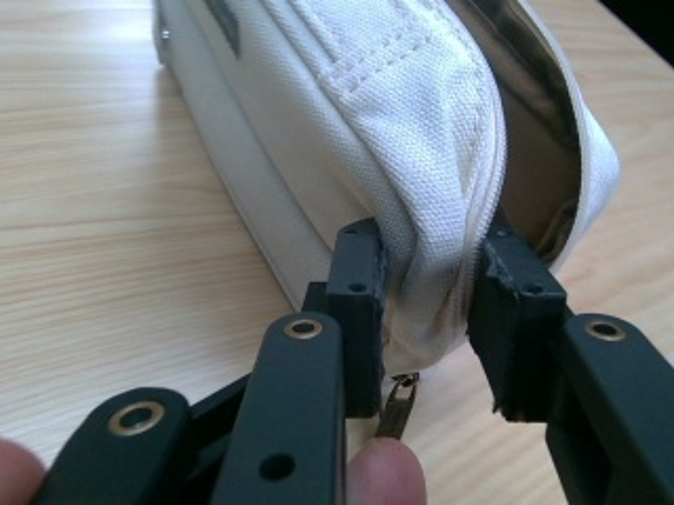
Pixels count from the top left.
Operator: If I'm looking through this camera, how far away is the point at (420, 188)? In centimeters, please.
Robot: 9.3 cm
Operator: If I'm looking through this camera, how far away is the point at (45, 51)? In centimeters, please.
Robot: 21.5 cm
Operator: If I'm looking through this camera, how far away is the point at (57, 72)? In centimeters, please.
Robot: 21.0 cm
Operator: If I'm looking through this camera, how far away is the point at (36, 451)? In centimeters, please.
Robot: 12.9 cm
Operator: If I'm looking through this camera, how far away is the point at (192, 224)? In centimeters, please.
Robot: 18.4 cm
Operator: If I'm looking through this camera, how far away is the point at (557, 335)? In centimeters, please.
Robot: 7.5 cm
Operator: What is the depth value of the point at (649, 165)? In centimeters, please.
Robot: 31.6 cm
